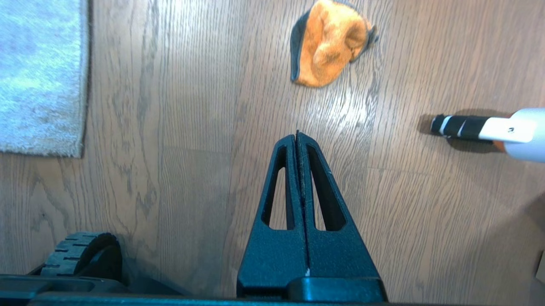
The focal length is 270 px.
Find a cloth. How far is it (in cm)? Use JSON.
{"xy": [334, 34], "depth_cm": 42.7}
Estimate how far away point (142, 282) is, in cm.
48.7
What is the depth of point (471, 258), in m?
0.545
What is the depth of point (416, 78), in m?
0.497
